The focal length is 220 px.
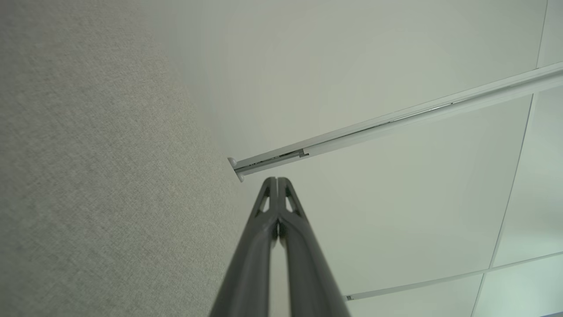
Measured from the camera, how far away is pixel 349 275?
1133 millimetres

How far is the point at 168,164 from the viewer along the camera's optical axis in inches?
9.41

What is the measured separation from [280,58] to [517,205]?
1162mm

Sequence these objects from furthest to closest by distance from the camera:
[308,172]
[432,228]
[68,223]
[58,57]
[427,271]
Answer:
[427,271]
[432,228]
[308,172]
[58,57]
[68,223]

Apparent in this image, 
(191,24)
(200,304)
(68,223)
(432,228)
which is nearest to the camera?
(68,223)

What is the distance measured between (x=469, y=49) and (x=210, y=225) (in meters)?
0.841

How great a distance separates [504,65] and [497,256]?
0.981 metres

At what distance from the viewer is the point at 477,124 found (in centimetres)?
72.2

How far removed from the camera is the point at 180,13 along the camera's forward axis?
55.7 centimetres

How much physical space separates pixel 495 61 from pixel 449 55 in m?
0.156

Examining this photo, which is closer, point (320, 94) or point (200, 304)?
point (200, 304)

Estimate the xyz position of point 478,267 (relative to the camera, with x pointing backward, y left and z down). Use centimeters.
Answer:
(-110.6, -105.9, 53.4)

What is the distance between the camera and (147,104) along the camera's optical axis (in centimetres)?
23.8

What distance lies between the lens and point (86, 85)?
0.563 feet

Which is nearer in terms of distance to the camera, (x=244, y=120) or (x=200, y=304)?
(x=200, y=304)

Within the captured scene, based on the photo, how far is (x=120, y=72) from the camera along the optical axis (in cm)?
21.3

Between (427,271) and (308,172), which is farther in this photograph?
(427,271)

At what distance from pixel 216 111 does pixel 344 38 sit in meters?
0.436

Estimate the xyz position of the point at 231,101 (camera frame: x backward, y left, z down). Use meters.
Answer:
(-0.676, 0.158, -0.210)

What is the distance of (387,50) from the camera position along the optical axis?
0.611 metres

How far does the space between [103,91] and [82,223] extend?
11.8cm

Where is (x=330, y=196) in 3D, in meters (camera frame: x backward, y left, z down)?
(-0.871, -0.200, 0.116)

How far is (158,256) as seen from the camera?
0.616 feet
